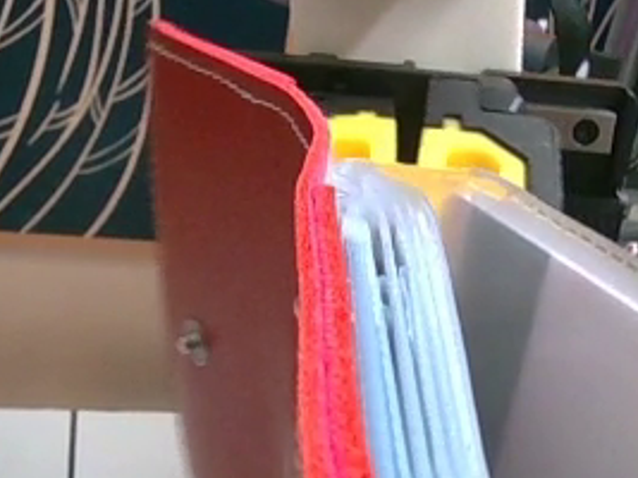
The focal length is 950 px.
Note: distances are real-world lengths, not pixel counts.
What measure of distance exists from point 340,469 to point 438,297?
0.88 inches

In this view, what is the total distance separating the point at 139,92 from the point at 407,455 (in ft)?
2.142

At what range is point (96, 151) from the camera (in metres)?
0.704

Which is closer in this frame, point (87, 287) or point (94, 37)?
point (94, 37)

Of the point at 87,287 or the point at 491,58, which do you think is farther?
the point at 87,287

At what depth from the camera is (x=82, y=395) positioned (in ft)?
2.566

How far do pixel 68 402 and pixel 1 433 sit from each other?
111 millimetres

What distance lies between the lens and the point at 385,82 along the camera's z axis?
7.96 inches

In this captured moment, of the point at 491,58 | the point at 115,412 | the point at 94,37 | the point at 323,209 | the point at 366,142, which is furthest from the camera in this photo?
the point at 115,412

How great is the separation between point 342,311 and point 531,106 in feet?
0.508

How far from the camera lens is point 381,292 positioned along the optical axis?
7.5 centimetres

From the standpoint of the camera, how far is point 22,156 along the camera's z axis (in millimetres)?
695

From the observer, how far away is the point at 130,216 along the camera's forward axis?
72.8 centimetres

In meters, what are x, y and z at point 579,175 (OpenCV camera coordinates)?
(0.060, -0.014, 0.216)

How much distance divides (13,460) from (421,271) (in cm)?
62.9

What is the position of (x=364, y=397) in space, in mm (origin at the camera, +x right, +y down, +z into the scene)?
(3, 11, 64)

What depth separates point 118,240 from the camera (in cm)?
73.5

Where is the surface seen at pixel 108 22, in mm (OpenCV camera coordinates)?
(-143, -146, 667)

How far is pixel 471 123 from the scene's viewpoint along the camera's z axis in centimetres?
18.6

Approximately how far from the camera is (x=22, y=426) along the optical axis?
26.93 inches

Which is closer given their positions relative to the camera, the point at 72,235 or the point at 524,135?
the point at 524,135

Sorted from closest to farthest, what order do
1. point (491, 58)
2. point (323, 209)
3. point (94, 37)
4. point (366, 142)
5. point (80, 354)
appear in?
point (323, 209) → point (366, 142) → point (491, 58) → point (94, 37) → point (80, 354)
